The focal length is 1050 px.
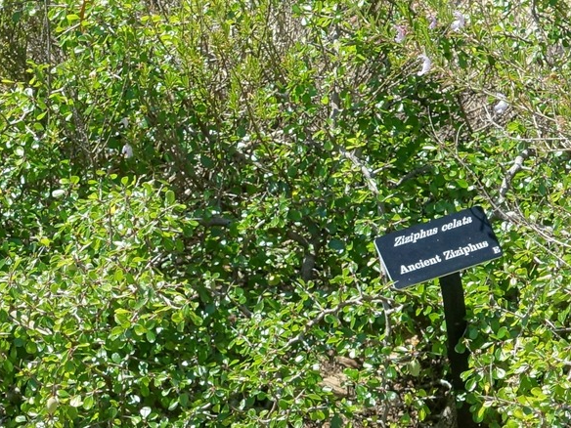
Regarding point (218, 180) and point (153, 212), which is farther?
point (218, 180)

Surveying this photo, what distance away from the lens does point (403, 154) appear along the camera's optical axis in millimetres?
3860

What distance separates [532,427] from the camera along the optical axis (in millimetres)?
2952

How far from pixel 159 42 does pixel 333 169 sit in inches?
30.5

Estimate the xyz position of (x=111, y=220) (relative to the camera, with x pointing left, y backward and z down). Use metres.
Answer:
(0.54, -3.28, 0.02)

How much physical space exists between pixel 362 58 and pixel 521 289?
0.99 m

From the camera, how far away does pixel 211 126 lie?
3.95m

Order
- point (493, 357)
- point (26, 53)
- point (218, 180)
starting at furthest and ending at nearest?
1. point (26, 53)
2. point (218, 180)
3. point (493, 357)

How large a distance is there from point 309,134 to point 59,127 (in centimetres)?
93

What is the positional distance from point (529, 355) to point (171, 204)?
46.2 inches

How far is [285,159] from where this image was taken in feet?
12.5

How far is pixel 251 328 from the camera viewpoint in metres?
3.29

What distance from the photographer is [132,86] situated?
3660 mm

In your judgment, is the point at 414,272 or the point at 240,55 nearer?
the point at 414,272

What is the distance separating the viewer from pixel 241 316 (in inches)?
141

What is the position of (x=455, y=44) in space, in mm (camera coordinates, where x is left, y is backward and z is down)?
(-579, -3620, -579)

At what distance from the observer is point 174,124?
374cm

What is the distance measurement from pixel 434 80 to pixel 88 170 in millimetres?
1333

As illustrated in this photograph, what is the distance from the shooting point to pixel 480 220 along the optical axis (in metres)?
3.23

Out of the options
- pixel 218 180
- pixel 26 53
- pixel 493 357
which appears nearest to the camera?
pixel 493 357

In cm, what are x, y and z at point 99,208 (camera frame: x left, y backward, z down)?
(60, -336, -2)

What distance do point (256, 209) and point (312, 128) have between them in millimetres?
601

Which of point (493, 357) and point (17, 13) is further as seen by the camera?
point (17, 13)
